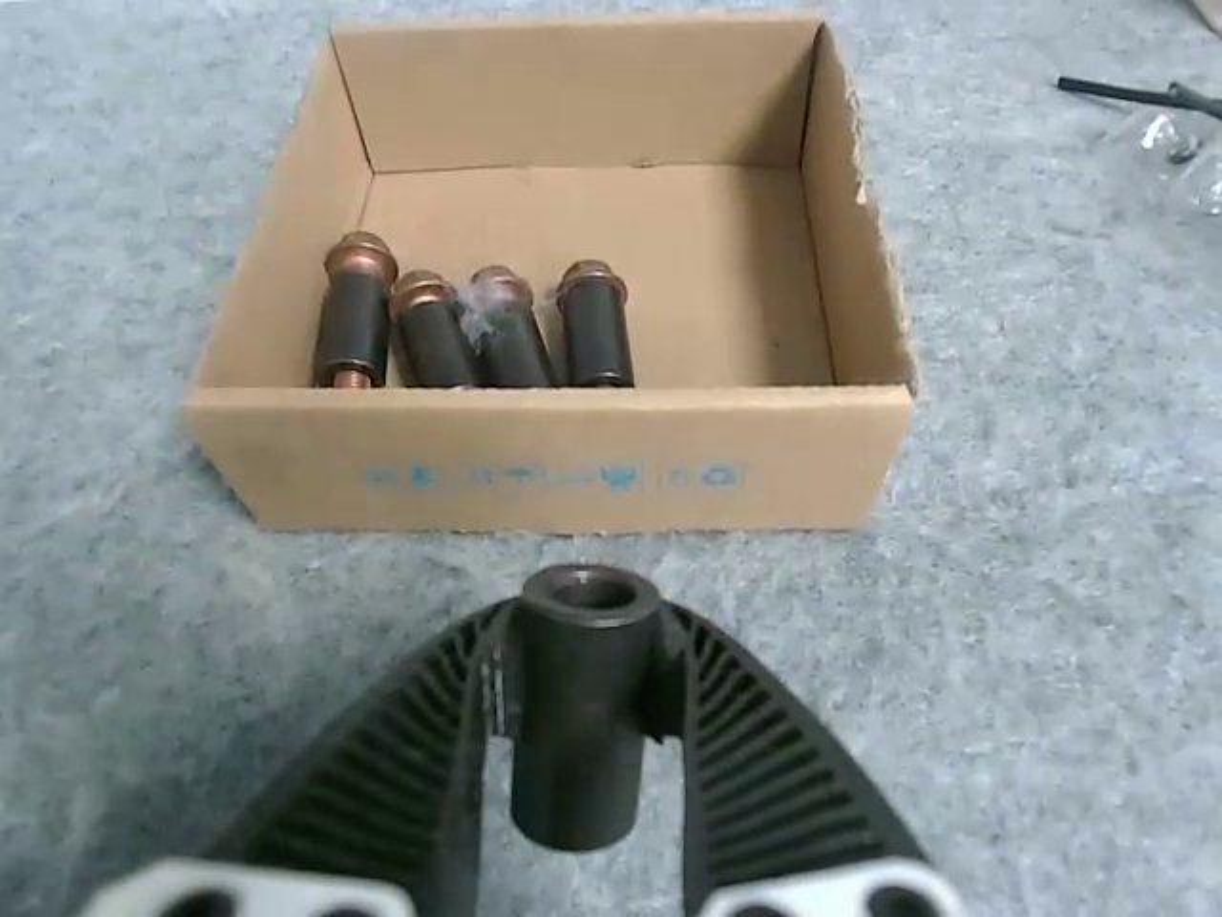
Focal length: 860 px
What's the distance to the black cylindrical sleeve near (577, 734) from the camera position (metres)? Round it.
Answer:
about 0.12m
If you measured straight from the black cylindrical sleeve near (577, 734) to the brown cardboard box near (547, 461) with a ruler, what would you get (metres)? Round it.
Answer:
about 0.08m
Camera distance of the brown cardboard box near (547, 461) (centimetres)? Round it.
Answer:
about 19cm
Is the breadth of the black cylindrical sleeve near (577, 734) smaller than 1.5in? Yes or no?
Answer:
yes
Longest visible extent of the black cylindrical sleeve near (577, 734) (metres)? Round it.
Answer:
about 0.04m
